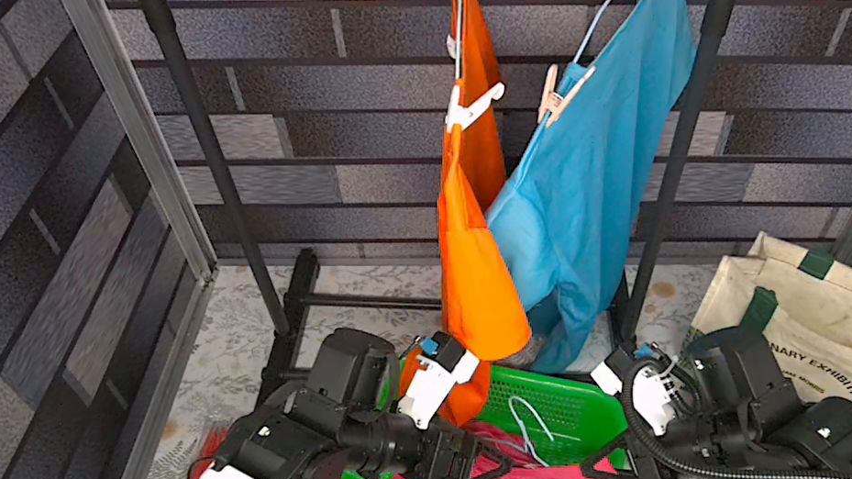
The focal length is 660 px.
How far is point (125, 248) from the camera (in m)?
1.019
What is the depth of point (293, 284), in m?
1.166
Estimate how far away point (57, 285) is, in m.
0.855
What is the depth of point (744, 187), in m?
1.164
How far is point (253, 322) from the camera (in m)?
1.151
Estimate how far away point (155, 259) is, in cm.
111.5
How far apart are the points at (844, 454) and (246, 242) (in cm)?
76.9
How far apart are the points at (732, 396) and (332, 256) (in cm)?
88.5
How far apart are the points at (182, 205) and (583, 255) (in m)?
0.738
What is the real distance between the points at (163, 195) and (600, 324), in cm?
77.0
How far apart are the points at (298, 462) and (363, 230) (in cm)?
77.7
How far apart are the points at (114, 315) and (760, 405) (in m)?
0.901
